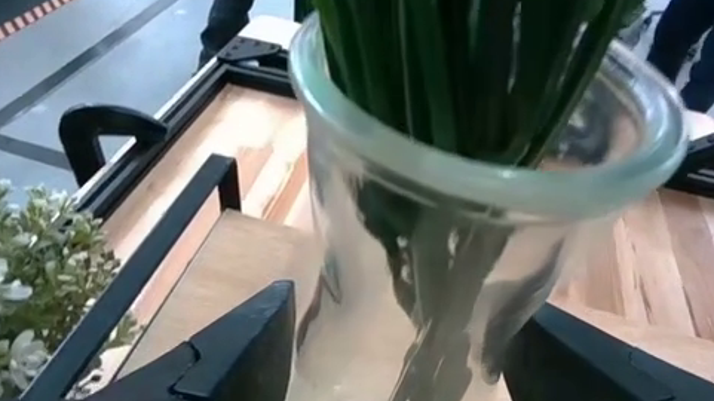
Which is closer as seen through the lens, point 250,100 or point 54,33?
point 250,100

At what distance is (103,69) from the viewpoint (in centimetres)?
203.4

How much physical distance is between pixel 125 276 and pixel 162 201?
280mm

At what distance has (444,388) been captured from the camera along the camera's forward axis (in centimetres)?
8.9

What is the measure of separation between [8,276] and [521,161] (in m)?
0.167

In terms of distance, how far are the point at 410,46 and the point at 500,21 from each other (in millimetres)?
12

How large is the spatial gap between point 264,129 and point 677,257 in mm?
422

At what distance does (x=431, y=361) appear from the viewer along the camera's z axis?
86mm

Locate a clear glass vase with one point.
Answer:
(475,251)

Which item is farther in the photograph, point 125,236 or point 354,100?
point 125,236

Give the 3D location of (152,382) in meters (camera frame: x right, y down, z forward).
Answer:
(-0.026, 0.023, 0.060)

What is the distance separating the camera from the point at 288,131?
20.34 inches

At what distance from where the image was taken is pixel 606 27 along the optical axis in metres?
0.066

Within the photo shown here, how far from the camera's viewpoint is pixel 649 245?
0.446 metres

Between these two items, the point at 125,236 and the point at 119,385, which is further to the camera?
the point at 125,236

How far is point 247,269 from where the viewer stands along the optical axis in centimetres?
19.8

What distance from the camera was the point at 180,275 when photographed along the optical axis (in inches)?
7.70

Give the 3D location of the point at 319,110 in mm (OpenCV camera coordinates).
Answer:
(-6, -13, 72)
